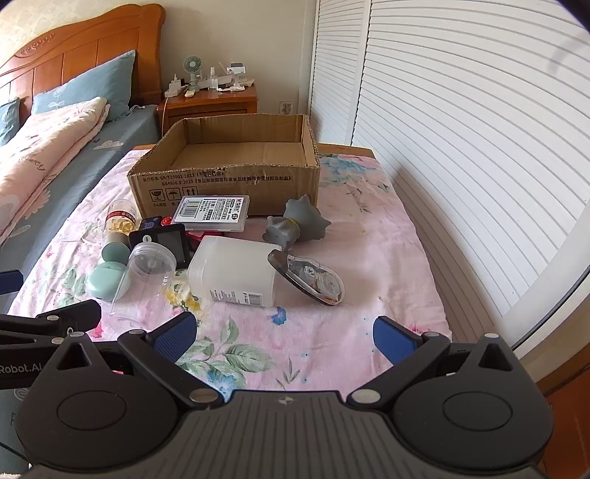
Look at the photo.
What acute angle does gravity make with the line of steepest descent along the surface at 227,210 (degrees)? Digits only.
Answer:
85
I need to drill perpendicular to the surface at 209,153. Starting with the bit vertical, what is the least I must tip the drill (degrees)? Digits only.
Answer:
2
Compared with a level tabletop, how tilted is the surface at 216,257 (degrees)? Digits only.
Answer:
1
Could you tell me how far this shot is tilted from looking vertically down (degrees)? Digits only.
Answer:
48
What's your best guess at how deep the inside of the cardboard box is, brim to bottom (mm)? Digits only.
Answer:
64
